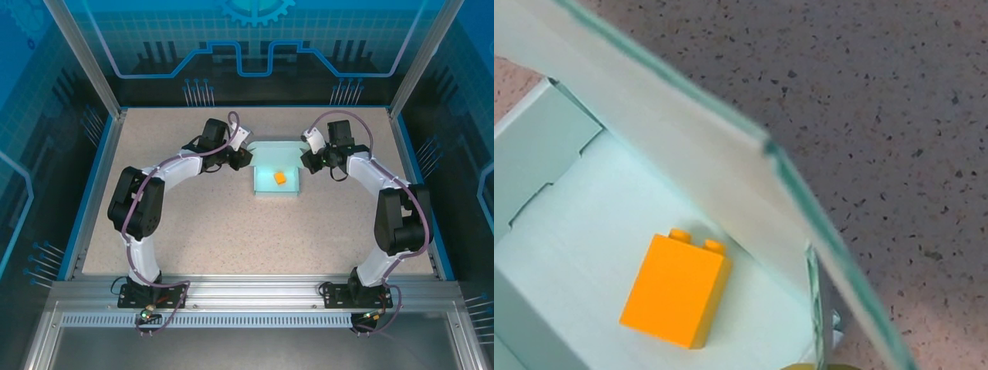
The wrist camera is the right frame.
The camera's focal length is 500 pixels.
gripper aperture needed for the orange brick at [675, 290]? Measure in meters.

approx. 0.034 meters

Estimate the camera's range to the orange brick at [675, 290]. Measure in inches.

approx. 7.8 inches

